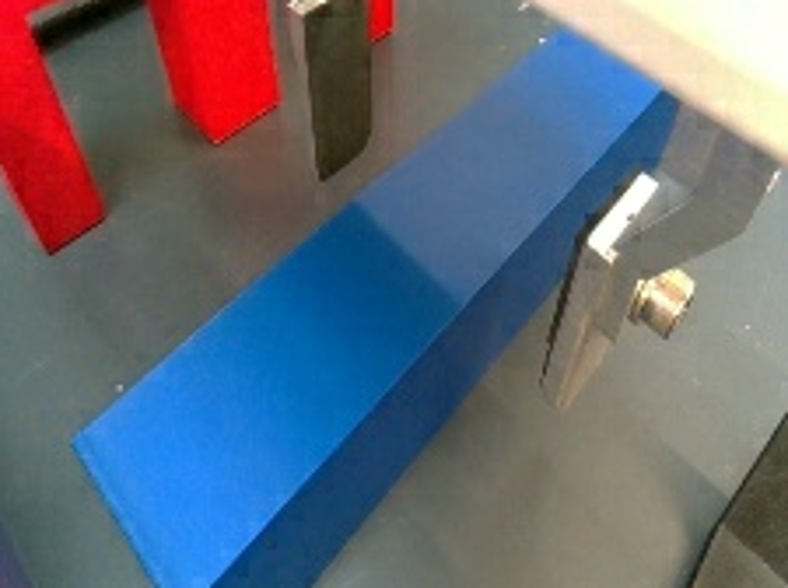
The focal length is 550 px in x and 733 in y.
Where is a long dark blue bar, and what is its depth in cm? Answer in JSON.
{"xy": [250, 456], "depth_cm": 10.4}
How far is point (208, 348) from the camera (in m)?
0.115
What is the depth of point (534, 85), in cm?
16.5
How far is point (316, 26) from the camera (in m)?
0.134
